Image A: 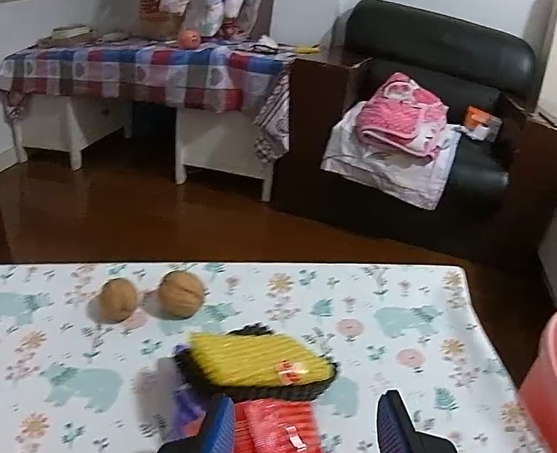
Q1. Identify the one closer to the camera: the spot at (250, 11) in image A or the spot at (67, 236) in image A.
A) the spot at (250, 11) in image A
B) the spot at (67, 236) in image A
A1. B) the spot at (67, 236) in image A

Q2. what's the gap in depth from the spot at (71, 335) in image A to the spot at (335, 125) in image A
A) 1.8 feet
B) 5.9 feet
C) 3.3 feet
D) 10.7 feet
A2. C) 3.3 feet

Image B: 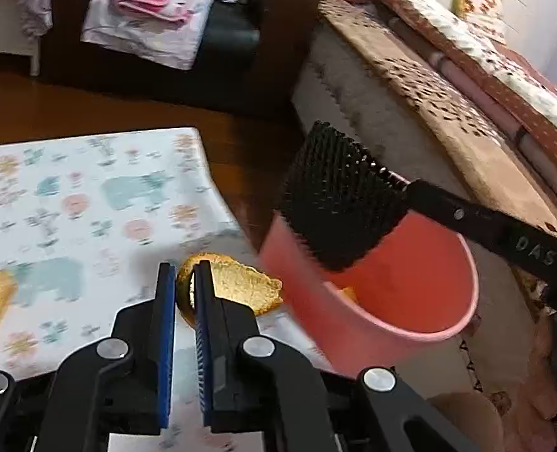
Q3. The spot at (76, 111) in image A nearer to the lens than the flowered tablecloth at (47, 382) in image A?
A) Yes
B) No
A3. B) No

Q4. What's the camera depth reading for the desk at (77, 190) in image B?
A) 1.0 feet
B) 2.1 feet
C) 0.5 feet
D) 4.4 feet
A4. A) 1.0 feet

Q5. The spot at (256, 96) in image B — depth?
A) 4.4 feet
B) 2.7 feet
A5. A) 4.4 feet

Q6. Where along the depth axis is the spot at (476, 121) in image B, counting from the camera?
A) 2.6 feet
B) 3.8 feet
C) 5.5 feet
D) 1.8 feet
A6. A) 2.6 feet

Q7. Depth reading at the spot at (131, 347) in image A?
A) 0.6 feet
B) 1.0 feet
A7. B) 1.0 feet

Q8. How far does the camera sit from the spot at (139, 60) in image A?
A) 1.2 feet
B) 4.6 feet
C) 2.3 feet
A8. B) 4.6 feet

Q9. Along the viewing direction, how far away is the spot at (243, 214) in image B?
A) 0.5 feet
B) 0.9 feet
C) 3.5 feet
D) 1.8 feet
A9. C) 3.5 feet

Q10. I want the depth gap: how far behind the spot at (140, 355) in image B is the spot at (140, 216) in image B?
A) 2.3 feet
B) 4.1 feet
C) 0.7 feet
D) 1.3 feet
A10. C) 0.7 feet

